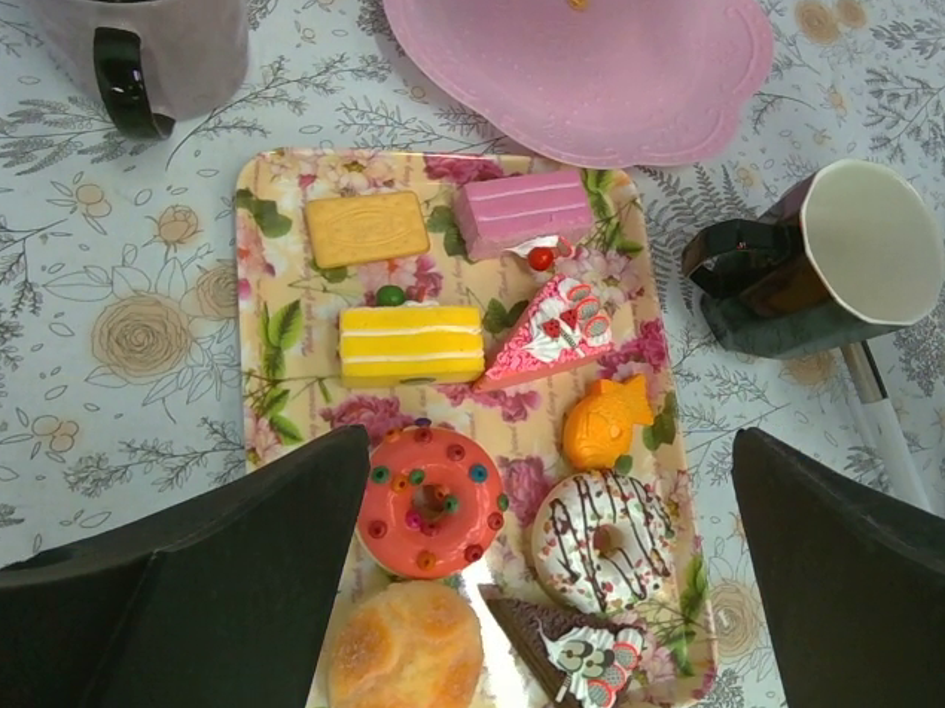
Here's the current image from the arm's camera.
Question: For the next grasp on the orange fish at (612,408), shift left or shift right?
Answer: It's right for the orange fish at (612,408).

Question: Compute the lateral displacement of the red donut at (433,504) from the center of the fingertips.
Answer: It's 5.4 cm left.

